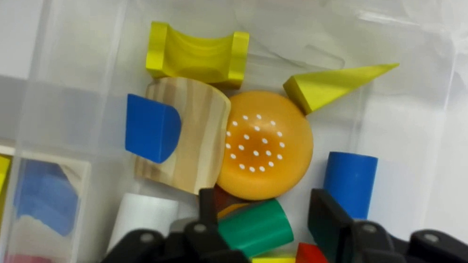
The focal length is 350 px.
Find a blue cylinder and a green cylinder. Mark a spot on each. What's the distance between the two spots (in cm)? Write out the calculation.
Blue cylinder: pixel (351, 182), depth: about 21.4 cm
Green cylinder: pixel (257, 229), depth: about 21.1 cm
Offset in the image plane: about 6.5 cm
Depth offset = 21.4 - 21.1 = 0.3 cm
Total distance = sqrt(offset in the image plane^2 + depth offset^2) = sqrt(6.5^2 + 0.3^2) = 6.5 cm
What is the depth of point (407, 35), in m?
0.23
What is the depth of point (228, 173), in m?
0.21
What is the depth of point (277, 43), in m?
0.24
